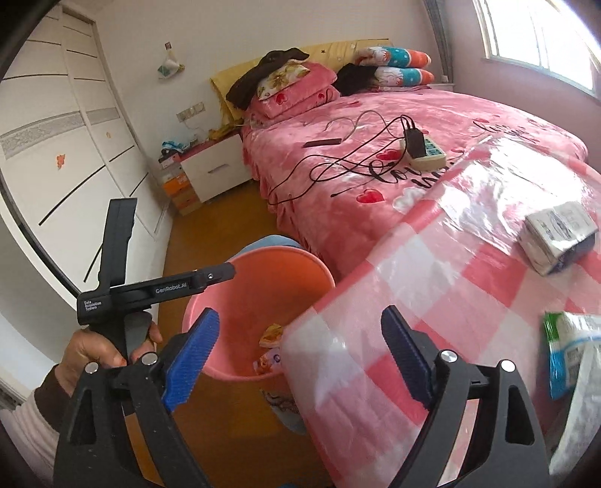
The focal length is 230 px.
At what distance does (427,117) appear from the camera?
0.78 meters

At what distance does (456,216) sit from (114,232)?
32.8cm

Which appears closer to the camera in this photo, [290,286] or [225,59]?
[290,286]

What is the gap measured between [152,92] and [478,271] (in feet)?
7.51

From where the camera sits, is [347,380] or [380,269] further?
[380,269]

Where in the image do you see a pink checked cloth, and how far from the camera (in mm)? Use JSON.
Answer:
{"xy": [469, 285], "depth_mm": 150}

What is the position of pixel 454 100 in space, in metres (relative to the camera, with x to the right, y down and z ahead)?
(0.999, -0.980, 1.041)

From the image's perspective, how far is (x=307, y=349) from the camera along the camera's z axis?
0.15 metres

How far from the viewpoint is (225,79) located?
4.801 feet

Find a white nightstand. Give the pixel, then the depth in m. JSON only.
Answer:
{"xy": [214, 169], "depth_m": 1.613}

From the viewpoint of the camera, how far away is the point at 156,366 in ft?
0.21

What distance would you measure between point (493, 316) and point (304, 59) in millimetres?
1919

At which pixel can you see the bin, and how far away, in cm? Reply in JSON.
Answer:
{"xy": [263, 270], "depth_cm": 38.0}

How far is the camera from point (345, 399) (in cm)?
12.2

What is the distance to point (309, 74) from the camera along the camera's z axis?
49.83 inches

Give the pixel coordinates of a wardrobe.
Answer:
[56, 150]

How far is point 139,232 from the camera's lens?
119.3 cm

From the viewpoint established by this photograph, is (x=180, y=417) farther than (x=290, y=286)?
Yes

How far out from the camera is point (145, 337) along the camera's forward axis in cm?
17.4

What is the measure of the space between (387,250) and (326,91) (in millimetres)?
1700

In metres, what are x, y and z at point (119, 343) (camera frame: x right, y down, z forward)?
(-0.169, 0.088, 0.150)

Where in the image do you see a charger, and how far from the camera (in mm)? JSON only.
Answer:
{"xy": [421, 150], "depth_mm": 465}
